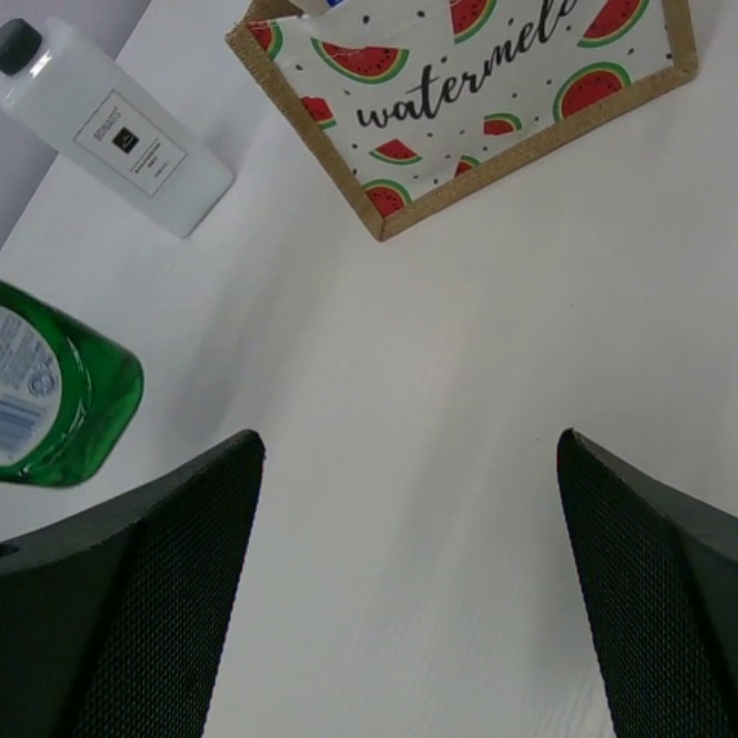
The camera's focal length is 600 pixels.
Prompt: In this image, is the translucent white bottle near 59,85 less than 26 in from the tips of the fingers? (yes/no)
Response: yes

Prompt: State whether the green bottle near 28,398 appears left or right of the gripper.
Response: left

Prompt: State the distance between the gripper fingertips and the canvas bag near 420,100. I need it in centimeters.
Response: 24.5 cm

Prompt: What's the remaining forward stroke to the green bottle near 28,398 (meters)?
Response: 0.085 m

